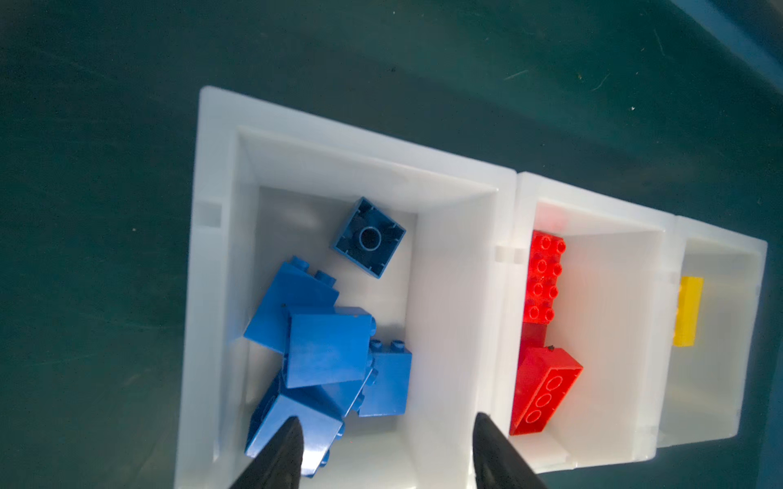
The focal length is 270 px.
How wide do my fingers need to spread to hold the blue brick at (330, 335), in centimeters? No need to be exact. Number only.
4

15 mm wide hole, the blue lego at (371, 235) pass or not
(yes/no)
no

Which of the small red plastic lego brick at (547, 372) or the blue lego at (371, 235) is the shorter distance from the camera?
blue lego

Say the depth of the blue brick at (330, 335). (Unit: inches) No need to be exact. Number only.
5

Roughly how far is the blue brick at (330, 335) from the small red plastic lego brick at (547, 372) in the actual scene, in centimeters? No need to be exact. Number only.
15

